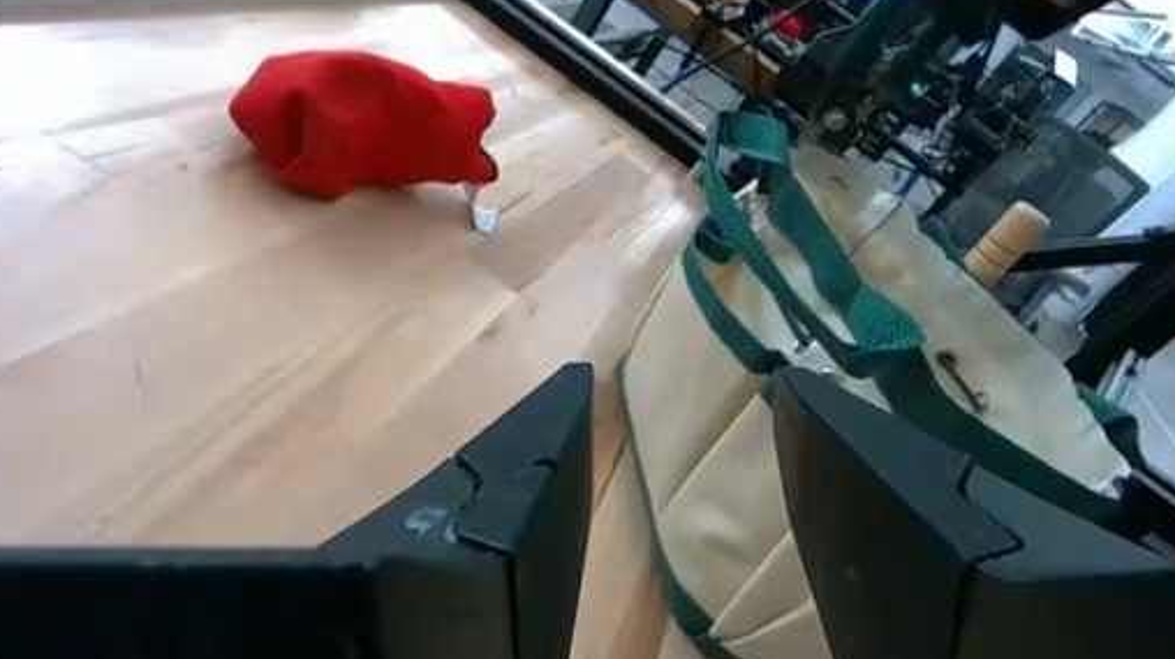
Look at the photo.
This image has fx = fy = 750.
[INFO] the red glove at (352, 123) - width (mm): 66
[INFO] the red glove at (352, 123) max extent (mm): 125
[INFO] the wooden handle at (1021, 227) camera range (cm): 34.5
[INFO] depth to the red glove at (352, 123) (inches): 13.8
